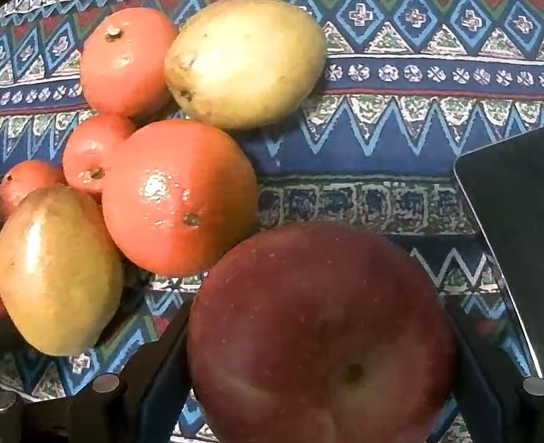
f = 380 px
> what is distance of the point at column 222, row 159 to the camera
15 centimeters
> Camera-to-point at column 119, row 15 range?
17 centimeters
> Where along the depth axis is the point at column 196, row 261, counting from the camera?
15 centimeters
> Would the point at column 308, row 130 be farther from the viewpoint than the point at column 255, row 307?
yes
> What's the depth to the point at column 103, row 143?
17 centimeters
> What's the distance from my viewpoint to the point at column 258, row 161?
20 centimeters
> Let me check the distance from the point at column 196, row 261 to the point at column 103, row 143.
7 centimeters
